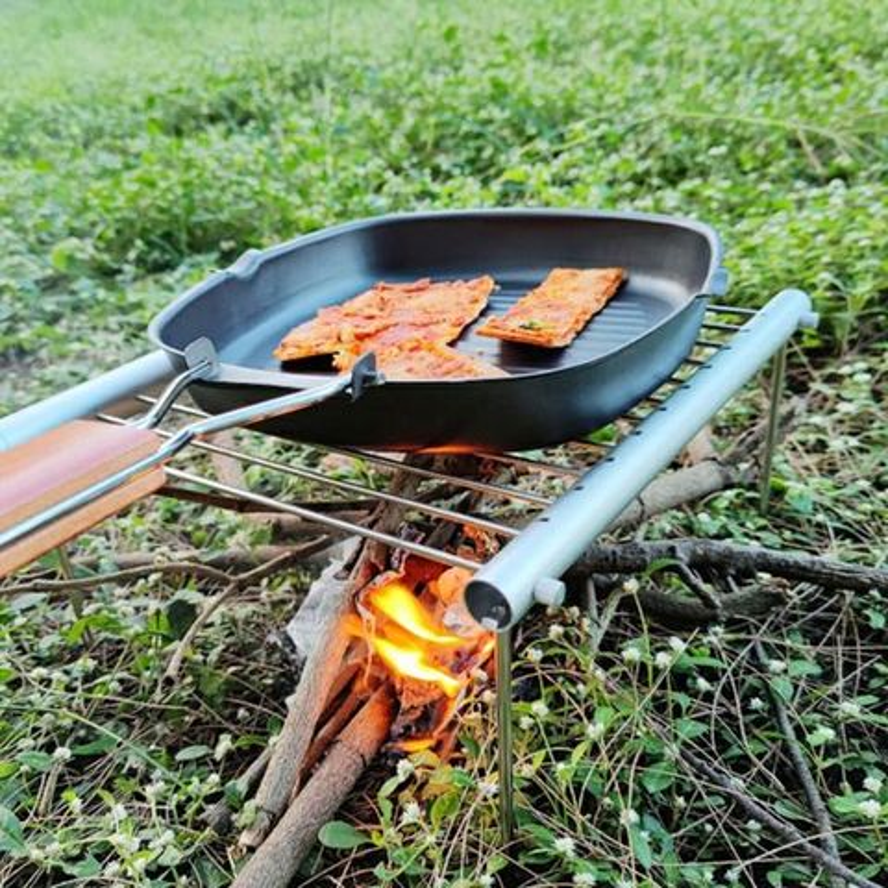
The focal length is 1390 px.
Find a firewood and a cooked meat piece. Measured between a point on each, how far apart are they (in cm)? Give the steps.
Firewood: at (324, 665), depth: about 57.6 cm
Cooked meat piece: at (387, 317), depth: about 64.8 cm
Gap across the image: about 15.2 cm
Depth gap = 64.8 - 57.6 = 7.2 cm
Total distance = sqrt(gap across the image^2 + depth gap^2) = sqrt(15.2^2 + 7.2^2) = 16.8 cm
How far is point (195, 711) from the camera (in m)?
0.619
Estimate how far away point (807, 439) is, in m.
0.774
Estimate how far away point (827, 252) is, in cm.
85.0
